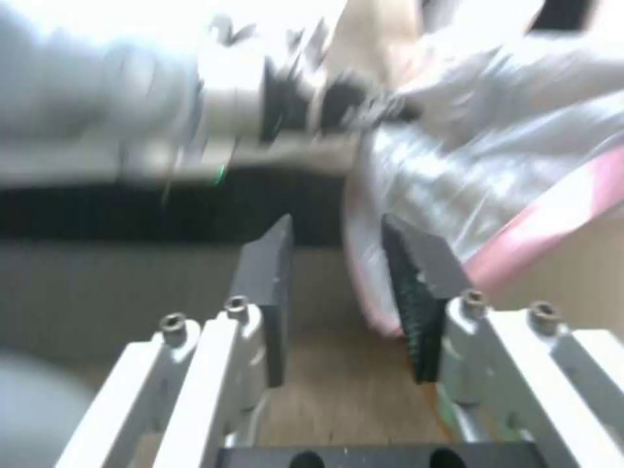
Input: What's the depth to the spot at column 324, row 159? Give it in inches.
Output: Roughly 18.1 inches from the viewpoint.
Input: Need depth of the spot at column 493, row 31 from the camera. Give it in inches.
Output: About 18.6 inches from the camera.
Input: If I'm looking through this camera, how far away is the spot at column 303, row 288? Give it in inches.
Output: Around 23.0 inches.
Input: dist the spot at column 340, row 267 to the spot at column 324, row 159? Give it in inches.
Output: Approximately 6.8 inches.
Input: Estimate how far from the lens the spot at column 340, row 267 is. Give it in inches.
Output: Around 22.5 inches.
